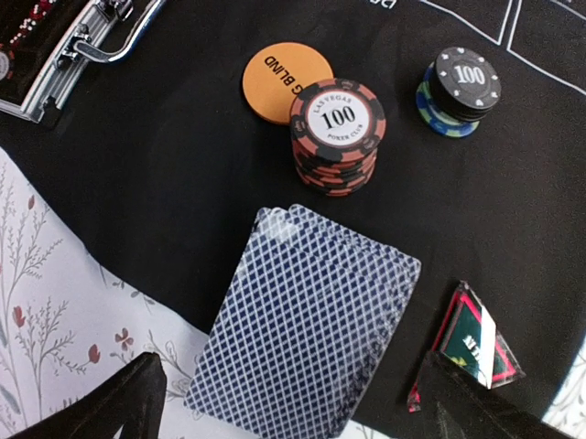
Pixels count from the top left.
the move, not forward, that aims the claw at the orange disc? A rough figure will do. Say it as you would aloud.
Zero inches to the left; four inches up
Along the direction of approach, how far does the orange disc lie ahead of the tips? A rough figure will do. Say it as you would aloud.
Four inches
